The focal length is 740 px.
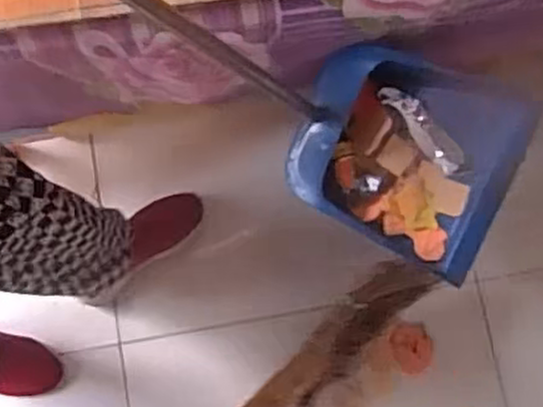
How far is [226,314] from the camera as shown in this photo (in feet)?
4.036

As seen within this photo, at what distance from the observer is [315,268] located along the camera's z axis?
123.5 cm

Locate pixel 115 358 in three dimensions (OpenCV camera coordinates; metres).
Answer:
(-0.258, 0.256, 1.211)

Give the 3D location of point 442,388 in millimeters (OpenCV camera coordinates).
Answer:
(284, 308, 1224)

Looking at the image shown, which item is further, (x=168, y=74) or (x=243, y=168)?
(x=243, y=168)

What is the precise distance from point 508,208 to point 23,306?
0.818m

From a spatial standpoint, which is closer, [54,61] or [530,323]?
[54,61]

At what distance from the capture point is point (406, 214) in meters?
0.936

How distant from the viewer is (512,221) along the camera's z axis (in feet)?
4.083

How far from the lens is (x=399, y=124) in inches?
37.84

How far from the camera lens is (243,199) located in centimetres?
126.8

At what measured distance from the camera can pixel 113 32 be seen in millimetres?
766

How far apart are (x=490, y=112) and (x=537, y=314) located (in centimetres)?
48.1

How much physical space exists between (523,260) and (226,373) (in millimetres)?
540

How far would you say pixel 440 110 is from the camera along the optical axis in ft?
3.134

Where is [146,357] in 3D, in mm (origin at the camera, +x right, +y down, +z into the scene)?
(-207, 255, 1213)

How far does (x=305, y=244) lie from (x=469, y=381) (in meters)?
0.354

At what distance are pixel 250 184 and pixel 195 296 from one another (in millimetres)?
214

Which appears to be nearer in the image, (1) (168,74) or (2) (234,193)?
(1) (168,74)

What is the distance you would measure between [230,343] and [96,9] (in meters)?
0.658

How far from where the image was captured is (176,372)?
1.210 metres
